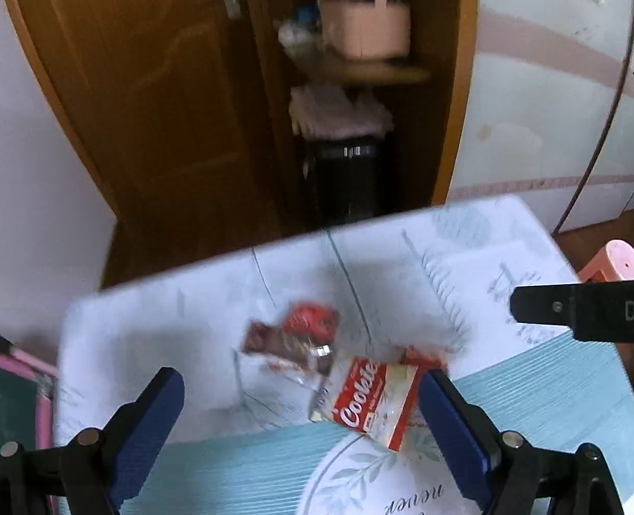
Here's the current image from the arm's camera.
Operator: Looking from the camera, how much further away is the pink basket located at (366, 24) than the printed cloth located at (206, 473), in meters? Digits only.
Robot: 0.375
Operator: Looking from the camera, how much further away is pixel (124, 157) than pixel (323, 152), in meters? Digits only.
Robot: 0.188
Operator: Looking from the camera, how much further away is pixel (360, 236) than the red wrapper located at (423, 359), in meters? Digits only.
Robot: 0.127
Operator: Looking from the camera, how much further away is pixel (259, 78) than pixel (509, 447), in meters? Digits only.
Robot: 1.014
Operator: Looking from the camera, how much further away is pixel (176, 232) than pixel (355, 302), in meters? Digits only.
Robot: 1.029
